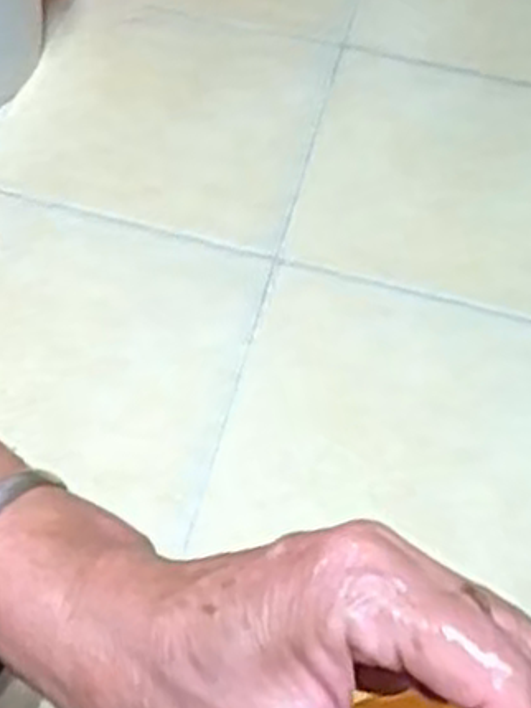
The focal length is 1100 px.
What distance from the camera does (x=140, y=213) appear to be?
0.993m

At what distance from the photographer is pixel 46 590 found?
304 mm

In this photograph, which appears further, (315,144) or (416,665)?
(315,144)

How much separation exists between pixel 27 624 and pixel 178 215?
712 millimetres

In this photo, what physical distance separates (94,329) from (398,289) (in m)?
0.268

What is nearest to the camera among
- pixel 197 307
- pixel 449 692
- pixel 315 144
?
pixel 449 692

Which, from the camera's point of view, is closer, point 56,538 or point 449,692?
point 449,692

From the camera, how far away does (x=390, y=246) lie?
99.7cm

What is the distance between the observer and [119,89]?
3.557 ft

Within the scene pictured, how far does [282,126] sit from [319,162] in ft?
0.195

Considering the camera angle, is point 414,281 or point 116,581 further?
point 414,281

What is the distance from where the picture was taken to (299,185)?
1.029 m

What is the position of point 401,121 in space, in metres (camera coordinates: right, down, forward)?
(0.139, -0.237, 1.101)

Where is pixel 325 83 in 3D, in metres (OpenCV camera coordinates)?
(0.063, -0.283, 1.125)

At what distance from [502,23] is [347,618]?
3.476 ft

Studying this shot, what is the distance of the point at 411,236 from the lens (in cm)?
100.7

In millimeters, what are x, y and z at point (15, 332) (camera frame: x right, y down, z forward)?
(-207, -19, 922)

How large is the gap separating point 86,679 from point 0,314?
66.5 cm

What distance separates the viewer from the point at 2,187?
100.7 cm

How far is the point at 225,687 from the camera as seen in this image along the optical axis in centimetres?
28.0

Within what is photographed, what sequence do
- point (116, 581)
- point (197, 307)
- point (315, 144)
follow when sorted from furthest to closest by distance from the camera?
point (315, 144)
point (197, 307)
point (116, 581)

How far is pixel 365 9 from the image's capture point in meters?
1.197

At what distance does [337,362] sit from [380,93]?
340 mm
